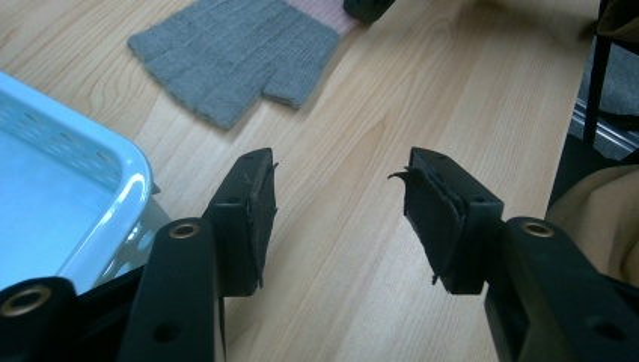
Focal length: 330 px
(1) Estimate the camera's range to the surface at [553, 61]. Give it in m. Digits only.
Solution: 0.266
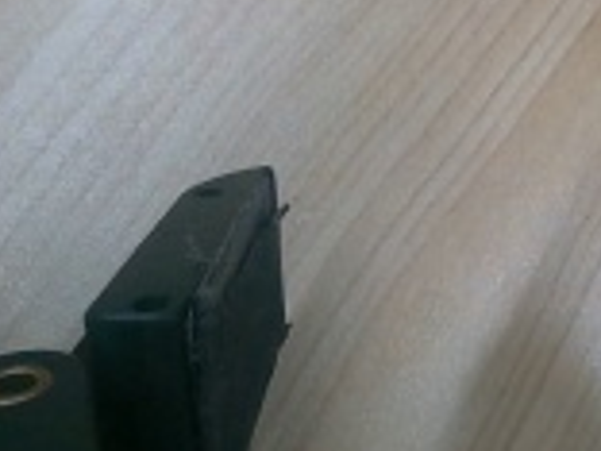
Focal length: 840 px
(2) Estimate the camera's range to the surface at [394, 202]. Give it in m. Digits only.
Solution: 0.125
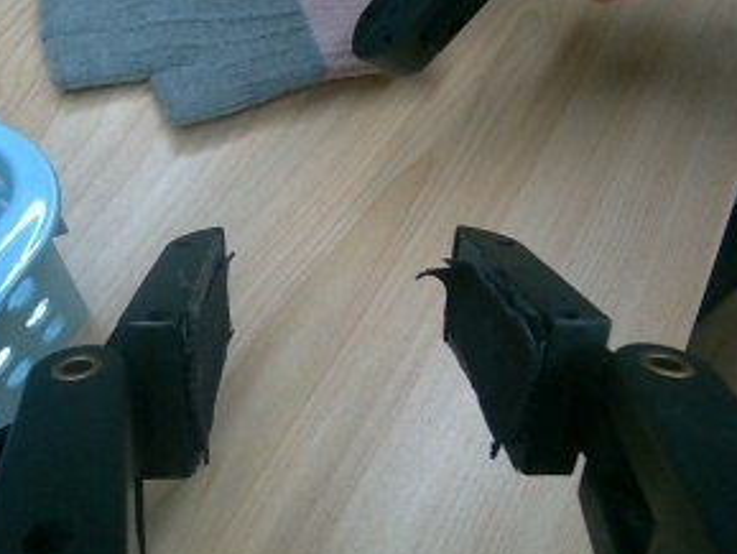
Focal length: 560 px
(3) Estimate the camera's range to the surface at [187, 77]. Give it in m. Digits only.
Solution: 0.209
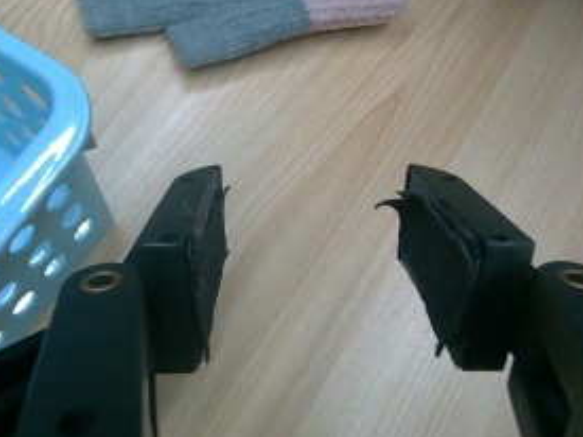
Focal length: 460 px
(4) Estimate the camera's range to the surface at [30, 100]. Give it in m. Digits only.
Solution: 0.127
